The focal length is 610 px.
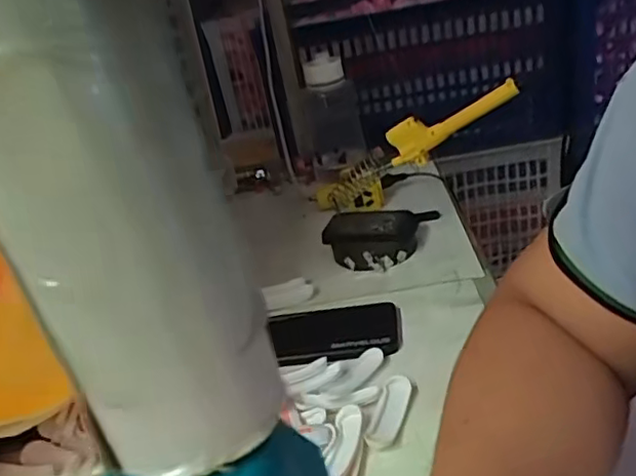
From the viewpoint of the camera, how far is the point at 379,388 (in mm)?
496

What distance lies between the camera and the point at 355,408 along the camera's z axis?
1.551ft

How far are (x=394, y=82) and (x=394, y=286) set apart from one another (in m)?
1.01

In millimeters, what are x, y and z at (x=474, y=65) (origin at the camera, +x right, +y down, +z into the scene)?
(390, -430, 1531)

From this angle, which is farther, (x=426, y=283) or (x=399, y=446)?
(x=426, y=283)

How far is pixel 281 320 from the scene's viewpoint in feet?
2.01

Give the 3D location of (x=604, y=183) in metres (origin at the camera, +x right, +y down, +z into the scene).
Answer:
(0.139, -0.027, 0.297)

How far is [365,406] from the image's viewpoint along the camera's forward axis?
48.5 cm

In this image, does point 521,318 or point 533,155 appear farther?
point 533,155

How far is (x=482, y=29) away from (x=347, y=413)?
4.105 feet

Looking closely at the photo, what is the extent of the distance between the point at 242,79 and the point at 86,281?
182.9 cm

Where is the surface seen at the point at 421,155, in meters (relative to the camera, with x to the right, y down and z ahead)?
(0.109, -0.088, 0.653)

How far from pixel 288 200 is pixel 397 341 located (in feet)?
1.34

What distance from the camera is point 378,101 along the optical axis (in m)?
1.59

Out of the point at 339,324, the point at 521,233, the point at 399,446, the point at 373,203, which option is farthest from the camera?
the point at 521,233

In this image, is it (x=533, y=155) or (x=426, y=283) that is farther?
(x=533, y=155)

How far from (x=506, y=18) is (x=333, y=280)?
3.556 feet

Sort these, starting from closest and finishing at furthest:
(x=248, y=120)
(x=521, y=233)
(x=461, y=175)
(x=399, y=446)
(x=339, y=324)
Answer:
(x=399, y=446), (x=339, y=324), (x=461, y=175), (x=521, y=233), (x=248, y=120)

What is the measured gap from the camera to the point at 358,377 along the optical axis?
0.52m

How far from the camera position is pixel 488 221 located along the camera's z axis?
170.5 centimetres

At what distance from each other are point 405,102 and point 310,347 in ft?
3.84

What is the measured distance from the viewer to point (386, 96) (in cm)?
158.6

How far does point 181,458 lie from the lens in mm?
94
